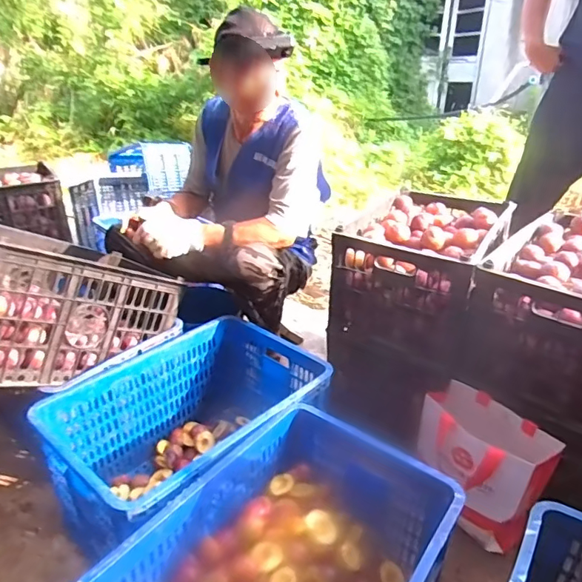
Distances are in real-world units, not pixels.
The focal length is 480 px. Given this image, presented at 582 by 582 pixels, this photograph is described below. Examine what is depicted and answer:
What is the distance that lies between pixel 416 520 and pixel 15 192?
1474 mm

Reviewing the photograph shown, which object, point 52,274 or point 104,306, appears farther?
point 104,306

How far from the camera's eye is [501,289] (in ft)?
3.278

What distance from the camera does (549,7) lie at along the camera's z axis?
156.1cm

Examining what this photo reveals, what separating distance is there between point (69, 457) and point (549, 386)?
930 millimetres

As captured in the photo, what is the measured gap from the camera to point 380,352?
1227mm

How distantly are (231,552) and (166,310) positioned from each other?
0.623 metres

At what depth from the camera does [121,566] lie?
0.683 metres

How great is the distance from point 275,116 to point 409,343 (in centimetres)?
66.2

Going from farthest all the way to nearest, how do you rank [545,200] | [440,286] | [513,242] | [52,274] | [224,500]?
[545,200] > [513,242] > [440,286] > [52,274] > [224,500]

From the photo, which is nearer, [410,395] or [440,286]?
[440,286]

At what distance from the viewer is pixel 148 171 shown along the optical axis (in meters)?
2.473

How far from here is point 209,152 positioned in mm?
1403

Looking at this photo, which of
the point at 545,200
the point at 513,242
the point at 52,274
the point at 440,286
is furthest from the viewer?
the point at 545,200

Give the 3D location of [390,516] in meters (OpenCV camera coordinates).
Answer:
(0.187, 0.424, 0.903)

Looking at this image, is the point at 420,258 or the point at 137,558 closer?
the point at 137,558

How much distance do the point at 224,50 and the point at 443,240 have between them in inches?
27.43

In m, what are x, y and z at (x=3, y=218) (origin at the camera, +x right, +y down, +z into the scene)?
(-0.918, -0.231, 1.533)

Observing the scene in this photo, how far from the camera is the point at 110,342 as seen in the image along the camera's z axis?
113.8cm

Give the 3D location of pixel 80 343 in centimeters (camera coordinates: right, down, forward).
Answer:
(-46.9, 11.8, 106.9)

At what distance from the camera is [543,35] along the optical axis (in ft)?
5.171

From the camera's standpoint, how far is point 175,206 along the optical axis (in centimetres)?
135.9

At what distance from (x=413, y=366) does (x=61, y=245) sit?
0.970 metres
